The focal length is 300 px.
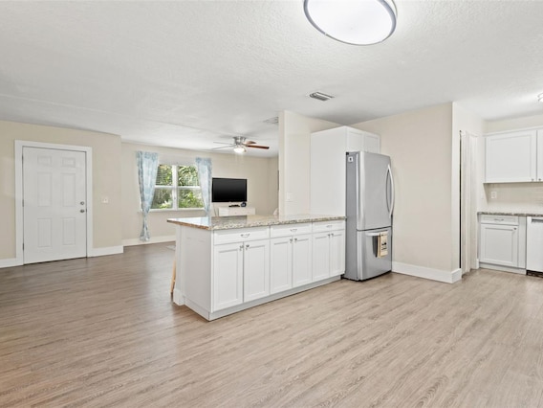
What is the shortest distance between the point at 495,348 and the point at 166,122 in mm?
5063

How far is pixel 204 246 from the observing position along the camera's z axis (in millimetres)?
2896

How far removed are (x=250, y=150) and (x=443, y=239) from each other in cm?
525

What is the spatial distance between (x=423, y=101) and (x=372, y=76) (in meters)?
1.25

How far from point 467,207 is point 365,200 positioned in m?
1.60

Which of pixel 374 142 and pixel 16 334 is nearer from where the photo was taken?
pixel 16 334

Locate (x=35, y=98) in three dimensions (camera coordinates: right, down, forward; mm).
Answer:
(-2957, -1325, 3755)

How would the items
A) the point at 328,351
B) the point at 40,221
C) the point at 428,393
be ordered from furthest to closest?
the point at 40,221 > the point at 328,351 > the point at 428,393

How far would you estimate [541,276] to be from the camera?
436 centimetres

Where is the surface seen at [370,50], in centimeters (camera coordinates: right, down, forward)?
(84, -131, 260)

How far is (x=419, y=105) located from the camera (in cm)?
419

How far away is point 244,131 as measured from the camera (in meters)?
5.82

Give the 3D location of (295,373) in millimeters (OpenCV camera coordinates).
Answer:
(160, 1118, 2013)

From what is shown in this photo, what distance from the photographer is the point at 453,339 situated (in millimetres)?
2495

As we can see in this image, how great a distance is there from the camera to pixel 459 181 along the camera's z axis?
4297 mm

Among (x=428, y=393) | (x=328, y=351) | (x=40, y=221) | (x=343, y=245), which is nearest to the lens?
(x=428, y=393)

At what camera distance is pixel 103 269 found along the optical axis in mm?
4801

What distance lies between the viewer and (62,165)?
17.9 feet

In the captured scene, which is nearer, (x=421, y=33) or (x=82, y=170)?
(x=421, y=33)

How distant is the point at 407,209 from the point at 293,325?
275cm

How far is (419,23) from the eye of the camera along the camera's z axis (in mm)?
2201

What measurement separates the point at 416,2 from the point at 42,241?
6.27 m

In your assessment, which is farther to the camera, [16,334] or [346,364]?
[16,334]
